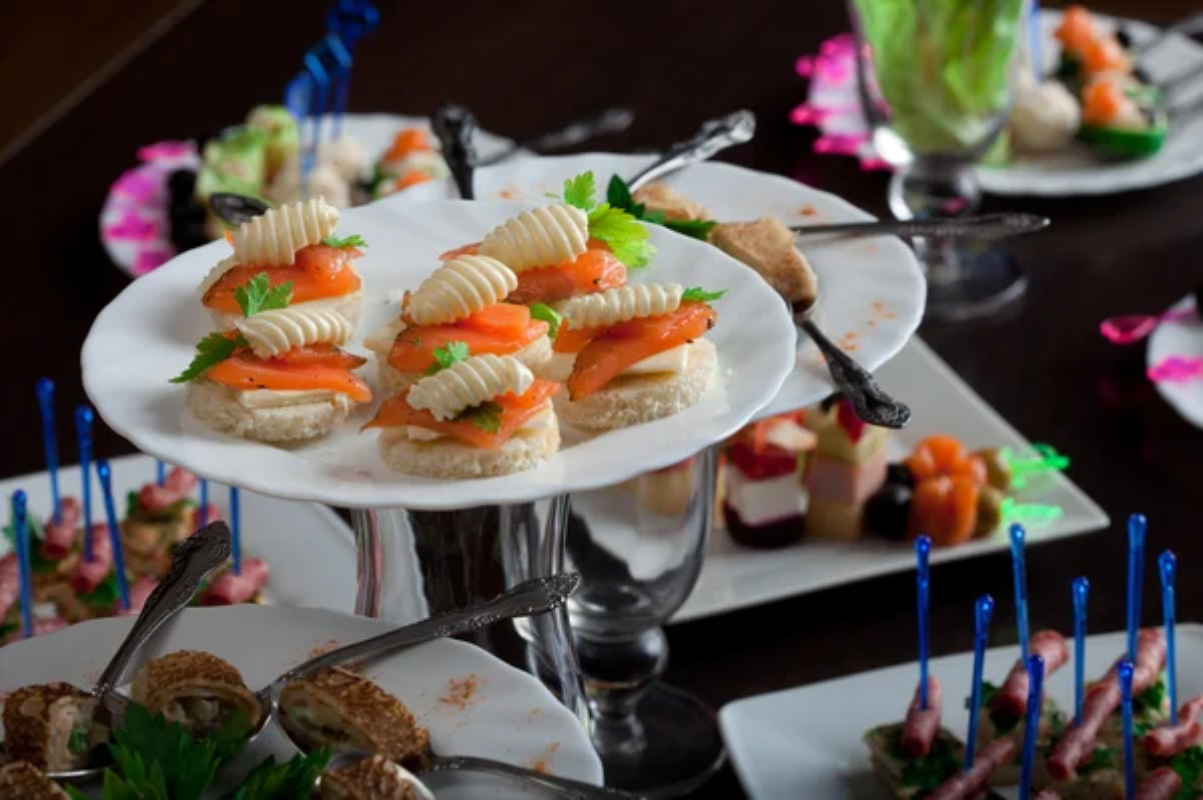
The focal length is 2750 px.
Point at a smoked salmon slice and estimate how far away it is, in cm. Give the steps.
Position in the image: (466, 426)
Edges: (363, 426), (542, 410)
Apparent size = √((542 − 363)² + (426 − 410)²) = 180 px
Actual size ≈ 6.0 cm
Depth = focal length × actual size ÷ apparent size = 2750 × 6.0 ÷ 180 = 91.7 cm
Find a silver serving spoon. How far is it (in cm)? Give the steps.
Position in the image: (426, 632)
Edges: (257, 696), (578, 576)
Apparent size = √((578 − 257)² + (696 − 576)²) = 343 px
Actual size ≈ 11.6 cm
Depth = focal length × actual size ÷ apparent size = 2750 × 11.6 ÷ 343 = 93.0 cm
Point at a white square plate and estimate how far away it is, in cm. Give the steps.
Position in the image: (883, 556)
Edges: (674, 620), (1019, 436)
Apparent size = √((1019 − 674)² + (620 − 436)²) = 391 px
Actual size ≈ 18.7 cm
Depth = focal length × actual size ÷ apparent size = 2750 × 18.7 ÷ 391 = 131.5 cm
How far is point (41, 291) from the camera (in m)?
1.541
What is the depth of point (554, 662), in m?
1.019
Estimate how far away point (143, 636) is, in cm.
95.1
